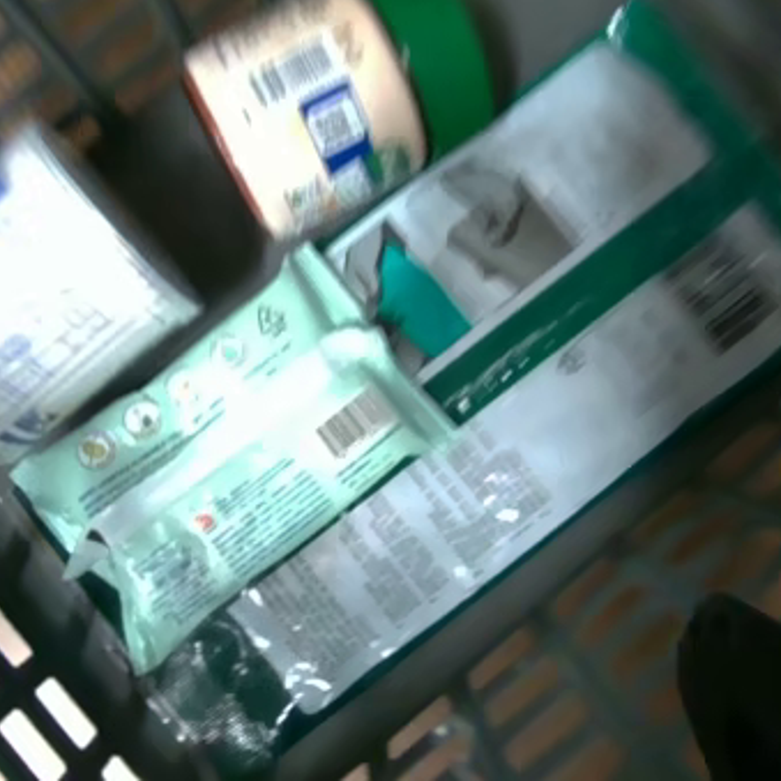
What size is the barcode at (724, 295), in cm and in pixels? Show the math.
True size ≈ 3.5 cm
Edges: (692, 252), (752, 331)
Size in the image = √((752 - 692)² + (331 - 252)²) = 99 px
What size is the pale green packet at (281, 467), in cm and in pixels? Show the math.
True size ≈ 12.3 cm
Edges: (120, 595), (402, 372)
Size in the image = √((402 - 120)² + (595 - 372)²) = 360 px
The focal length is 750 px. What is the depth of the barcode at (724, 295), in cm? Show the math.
Distance = focal length × true size / size in the image = 750 × 3.5 / 99 = 26.5 cm
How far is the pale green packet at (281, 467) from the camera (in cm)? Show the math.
Distance = focal length × true size / size in the image = 750 × 12.3 / 360 = 25.6 cm
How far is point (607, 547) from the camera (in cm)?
26.2
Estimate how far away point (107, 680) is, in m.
0.274
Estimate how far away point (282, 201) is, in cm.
23.5
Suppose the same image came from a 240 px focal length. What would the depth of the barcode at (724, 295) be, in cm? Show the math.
Distance = focal length × true size / size in the image = 240 × 3.5 / 99 = 8.5 cm
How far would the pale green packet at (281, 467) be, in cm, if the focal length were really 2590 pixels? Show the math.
Distance = focal length × true size / size in the image = 2590 × 12.3 / 360 = 88.5 cm
